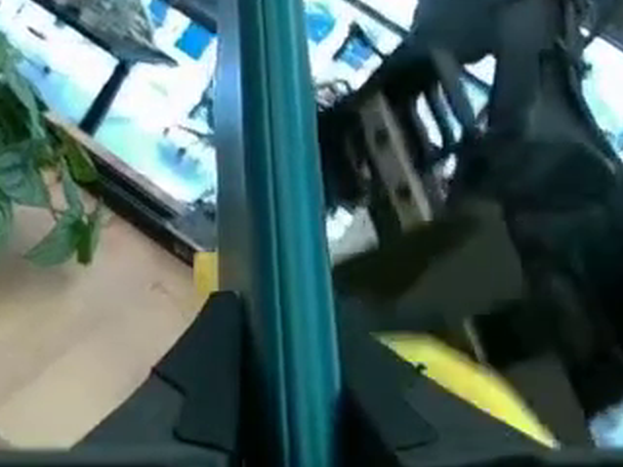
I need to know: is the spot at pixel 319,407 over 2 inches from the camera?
yep
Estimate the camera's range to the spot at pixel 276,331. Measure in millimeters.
approx. 77 millimeters
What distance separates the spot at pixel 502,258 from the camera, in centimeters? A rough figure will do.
approx. 20 centimeters
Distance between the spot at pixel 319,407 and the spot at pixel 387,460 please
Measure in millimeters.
approx. 13 millimeters
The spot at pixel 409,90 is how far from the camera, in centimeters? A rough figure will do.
approx. 24 centimeters
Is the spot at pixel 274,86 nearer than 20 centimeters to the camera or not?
yep
